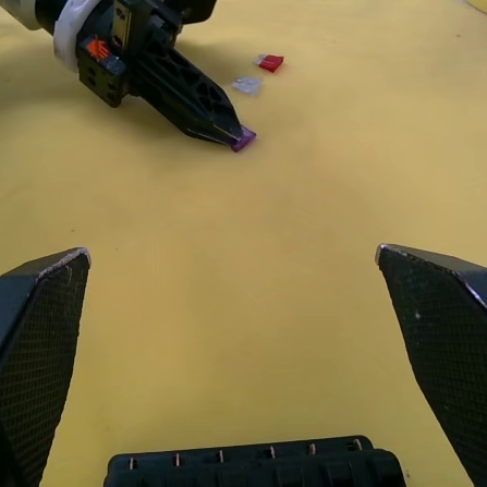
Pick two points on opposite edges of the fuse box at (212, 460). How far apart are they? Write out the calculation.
Actual size ~ 8.8 cm
Edge pixels: (109, 460), (398, 460)
Size in pixels = 398 - 109 = 289 px
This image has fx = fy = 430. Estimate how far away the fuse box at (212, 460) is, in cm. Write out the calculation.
Depth = focal length * actual size / size in pixels = 430 * 8.8 / 289 = 13.1 cm
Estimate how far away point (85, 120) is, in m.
0.259
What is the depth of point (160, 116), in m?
0.267
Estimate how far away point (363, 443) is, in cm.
13.5
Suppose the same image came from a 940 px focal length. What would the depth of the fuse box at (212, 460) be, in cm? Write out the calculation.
Depth = focal length * actual size / size in pixels = 940 * 8.8 / 289 = 28.6 cm
